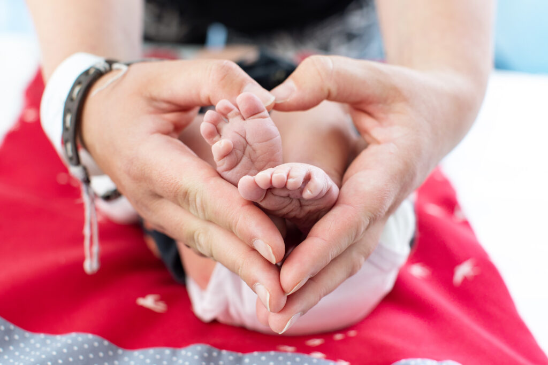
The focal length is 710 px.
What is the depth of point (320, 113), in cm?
45.9
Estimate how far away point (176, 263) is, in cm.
47.5
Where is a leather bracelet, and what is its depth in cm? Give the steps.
Pixel: (77, 109)
Edges: (67, 159), (92, 66)
Span in the image = sqrt((92 - 67)^2 + (159 - 66)^2) = 96 px
Actual span: about 5.8 cm
Depth = focal length * actual span / span in the image = 710 * 5.8 / 96 = 42.9 cm
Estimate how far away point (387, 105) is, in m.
0.406
